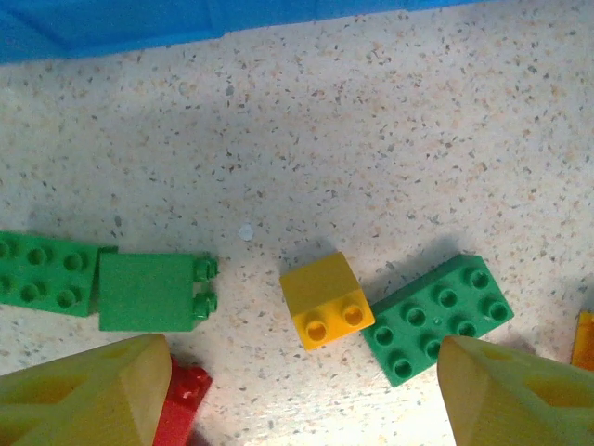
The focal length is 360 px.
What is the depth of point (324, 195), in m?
0.179
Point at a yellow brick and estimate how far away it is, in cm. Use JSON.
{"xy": [327, 302], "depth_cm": 14.9}
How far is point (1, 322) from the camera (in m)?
0.176
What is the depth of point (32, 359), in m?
0.175
